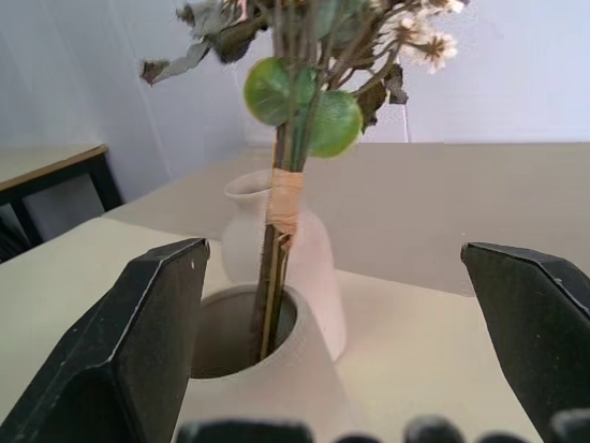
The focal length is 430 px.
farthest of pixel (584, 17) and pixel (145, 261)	Pixel (584, 17).
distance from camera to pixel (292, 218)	16.8cm.
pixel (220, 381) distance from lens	13.1cm.
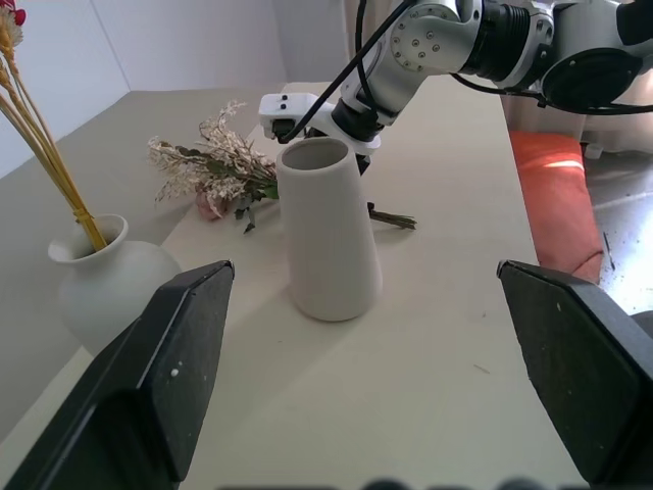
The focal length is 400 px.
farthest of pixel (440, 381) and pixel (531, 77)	Pixel (531, 77).
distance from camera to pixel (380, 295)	35.2cm.
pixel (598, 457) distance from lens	6.7cm.
